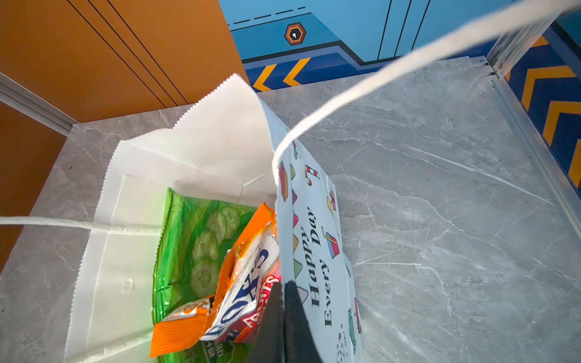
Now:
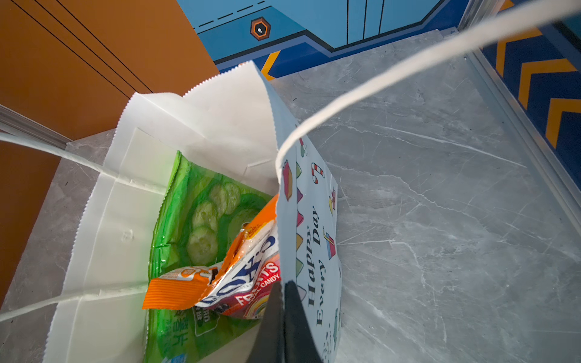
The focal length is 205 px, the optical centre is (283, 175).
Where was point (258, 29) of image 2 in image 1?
[293, 34]
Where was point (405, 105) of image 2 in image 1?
[434, 128]
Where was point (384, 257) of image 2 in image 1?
[409, 281]
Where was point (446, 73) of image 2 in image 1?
[476, 102]
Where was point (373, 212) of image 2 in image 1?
[399, 234]
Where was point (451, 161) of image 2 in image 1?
[480, 190]
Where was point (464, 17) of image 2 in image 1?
[495, 48]
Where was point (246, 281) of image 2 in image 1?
moved
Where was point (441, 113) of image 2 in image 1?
[470, 141]
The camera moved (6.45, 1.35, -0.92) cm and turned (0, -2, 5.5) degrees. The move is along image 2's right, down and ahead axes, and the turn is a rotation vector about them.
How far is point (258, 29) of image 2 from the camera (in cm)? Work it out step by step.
In image 1: (293, 34)
Lens distortion: small, but non-square pixels can throw off triangulation
Depth: about 44.7 cm
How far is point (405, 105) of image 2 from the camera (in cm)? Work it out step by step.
In image 1: (434, 128)
Lens distortion: small
Corrected for the turn = (434, 128) rotated by (0, 2, -5.5) degrees = (440, 112)
Parallax in x = 440 - 405 = 35 px
Pixels from centre = 440 - 283 = 157 px
Depth = (focal length * move right - pixels from centre * move ahead) / parallax = (205 * 6.45 - 157 * (-0.92)) / 35 = (1322.25 - (-144.44)) / 35 = 1466.69 / 35 = 41.9 cm
